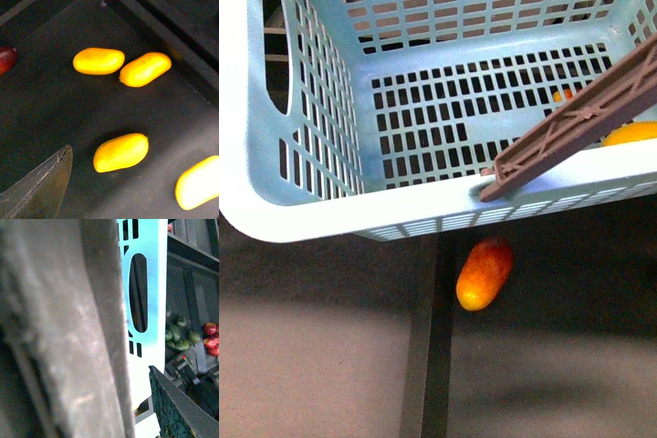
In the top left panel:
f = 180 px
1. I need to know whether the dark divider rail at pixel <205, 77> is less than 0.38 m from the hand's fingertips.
yep
